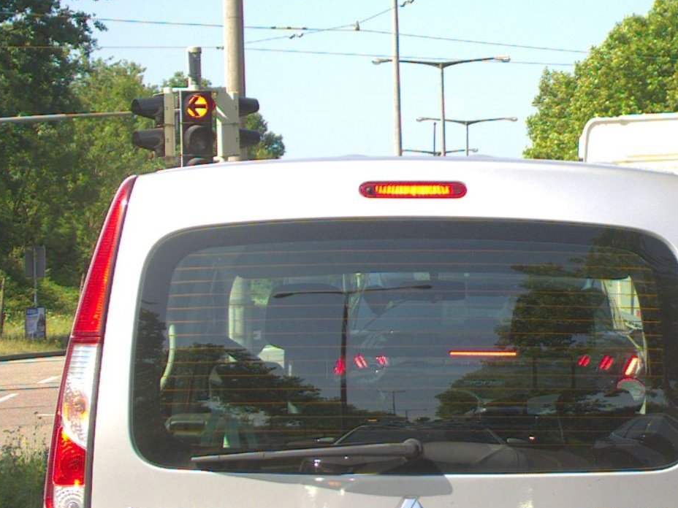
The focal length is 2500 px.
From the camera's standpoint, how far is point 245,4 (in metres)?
24.0

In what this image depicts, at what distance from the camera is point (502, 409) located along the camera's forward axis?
17.7ft

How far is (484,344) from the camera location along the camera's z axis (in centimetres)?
535

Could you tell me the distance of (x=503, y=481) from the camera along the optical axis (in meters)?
5.36

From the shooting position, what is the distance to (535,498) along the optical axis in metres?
5.28

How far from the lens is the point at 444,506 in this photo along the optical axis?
17.4ft

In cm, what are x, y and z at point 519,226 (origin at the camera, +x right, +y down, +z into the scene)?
(39, -6, 540)

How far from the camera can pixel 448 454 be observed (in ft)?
17.5

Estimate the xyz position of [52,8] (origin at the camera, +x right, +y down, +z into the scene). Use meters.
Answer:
(-8.89, -7.58, 78.34)

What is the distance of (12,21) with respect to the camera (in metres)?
78.4

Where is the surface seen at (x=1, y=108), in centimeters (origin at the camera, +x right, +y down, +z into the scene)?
(-922, -396, 6918)

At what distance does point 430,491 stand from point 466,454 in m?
0.11

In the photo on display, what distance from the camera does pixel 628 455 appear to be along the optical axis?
532 centimetres
